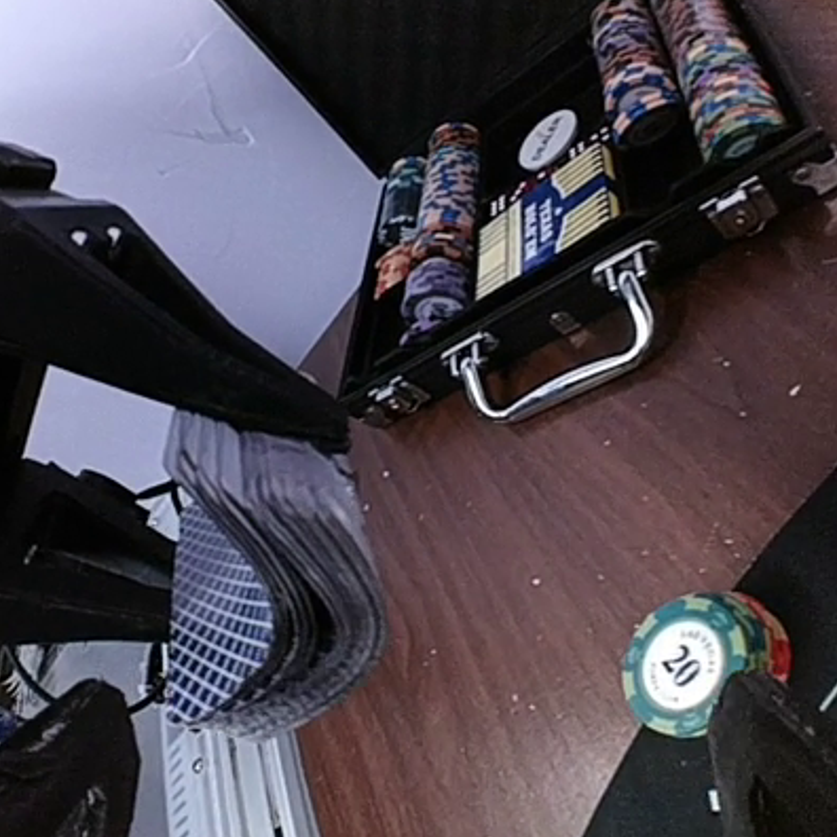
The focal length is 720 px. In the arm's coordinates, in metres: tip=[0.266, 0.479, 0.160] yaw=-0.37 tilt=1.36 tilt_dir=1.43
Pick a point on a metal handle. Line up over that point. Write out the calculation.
Metal handle: at (624, 273)
Spot straight below the gripper: (792, 791)
Error right in the picture ~ 0.010 m, after correcting for the viewing angle (in raw pixels, the point is left of the landing spot)
Error up in the picture ~ 0.204 m
Picture right, in the arm's axes = (cos(yaw), sin(yaw)) = (cos(-0.37), sin(-0.37)) = (0.932, -0.362)
Picture up, in the arm's axes = (-sin(yaw), cos(yaw)) = (0.362, 0.932)
Move = error right * picture right + error up * picture up = 0.010 * (0.932, -0.362) + 0.204 * (0.362, 0.932) = (0.083, 0.187) m
New position = tip + move = (0.266, 0.479) + (0.083, 0.187) = (0.349, 0.666) m
Distance to move = sqrt(0.083**2 + 0.187**2) = 0.205 m
Lined up to begin with (within 0.02 m)? 0.205 >= 0.02, so no
